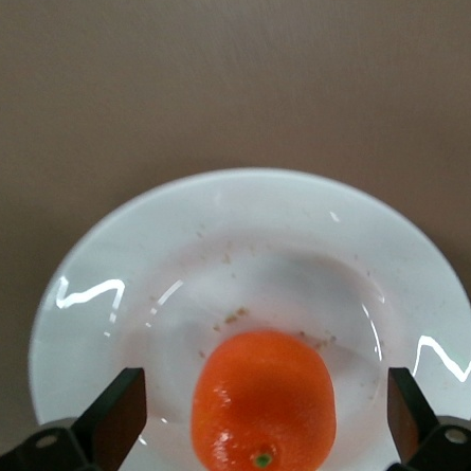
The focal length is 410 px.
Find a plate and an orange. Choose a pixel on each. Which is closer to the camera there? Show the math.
Plate: pixel (218, 254), depth ≈ 21.5 cm
Orange: pixel (263, 413), depth ≈ 17.1 cm
Compare the depths: 17.1 < 21.5
Closer: orange
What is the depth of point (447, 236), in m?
0.23
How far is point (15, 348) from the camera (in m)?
0.23
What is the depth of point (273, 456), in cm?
17.0
